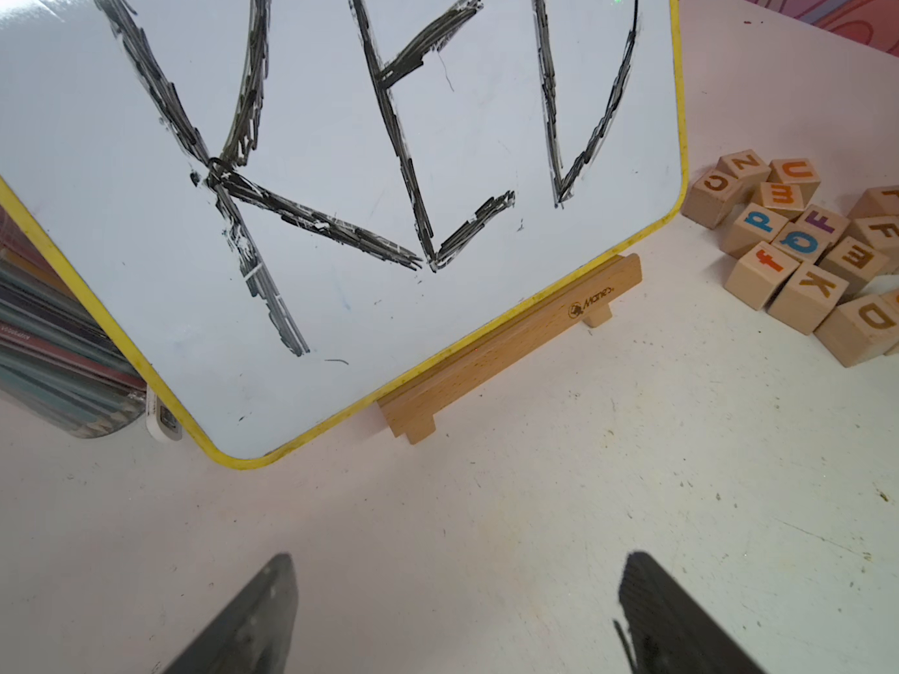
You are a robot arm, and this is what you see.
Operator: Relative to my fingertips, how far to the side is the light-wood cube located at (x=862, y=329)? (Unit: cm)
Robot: Best guess: 25.5 centimetres to the right.
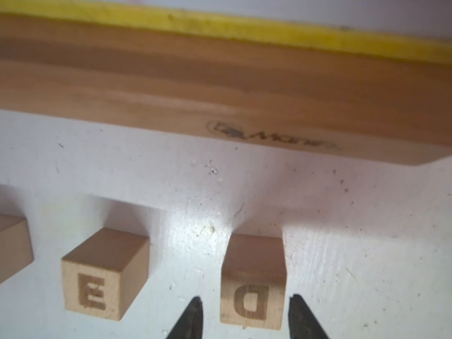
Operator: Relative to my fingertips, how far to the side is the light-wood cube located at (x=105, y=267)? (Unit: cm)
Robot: Best guess: 7.0 centimetres to the left.
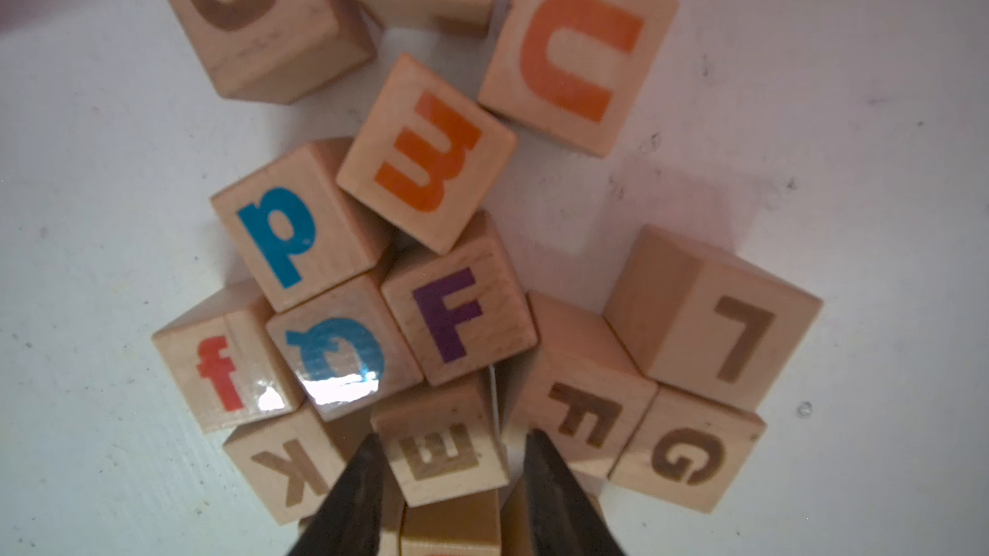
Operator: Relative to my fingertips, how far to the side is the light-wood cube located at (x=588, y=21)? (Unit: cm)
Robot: Best guess: 2.4 centimetres to the right.
